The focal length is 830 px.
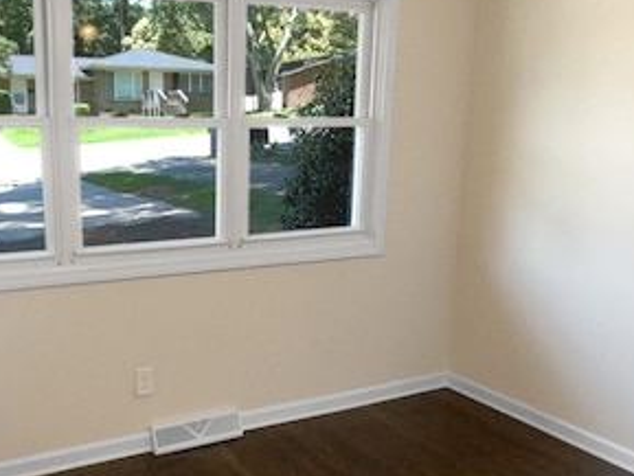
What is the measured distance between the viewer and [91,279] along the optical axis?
3.50 m

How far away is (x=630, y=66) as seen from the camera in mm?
3613

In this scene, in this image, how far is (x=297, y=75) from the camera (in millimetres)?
4086

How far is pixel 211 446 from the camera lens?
12.4ft

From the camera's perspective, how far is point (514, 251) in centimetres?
424

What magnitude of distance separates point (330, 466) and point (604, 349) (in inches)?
53.9

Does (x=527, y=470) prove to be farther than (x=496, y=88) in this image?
No

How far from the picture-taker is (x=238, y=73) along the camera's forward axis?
3816mm

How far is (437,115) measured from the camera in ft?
14.4

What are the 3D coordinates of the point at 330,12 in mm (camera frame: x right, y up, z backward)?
(63, 1061, -4131)

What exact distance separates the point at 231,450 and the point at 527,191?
192 centimetres

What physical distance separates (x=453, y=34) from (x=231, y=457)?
7.85ft

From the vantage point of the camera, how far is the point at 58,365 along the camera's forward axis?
345 cm

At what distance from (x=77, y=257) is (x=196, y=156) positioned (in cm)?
72

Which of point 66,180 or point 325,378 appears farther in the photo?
point 325,378

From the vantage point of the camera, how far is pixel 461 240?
455cm

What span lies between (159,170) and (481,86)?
1.75 meters

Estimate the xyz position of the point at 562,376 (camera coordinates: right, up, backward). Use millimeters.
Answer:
(1201, -677, -3977)

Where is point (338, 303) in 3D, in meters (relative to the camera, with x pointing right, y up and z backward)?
(0.11, -0.34, -4.22)

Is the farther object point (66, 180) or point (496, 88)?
point (496, 88)

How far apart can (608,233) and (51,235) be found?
2.42m
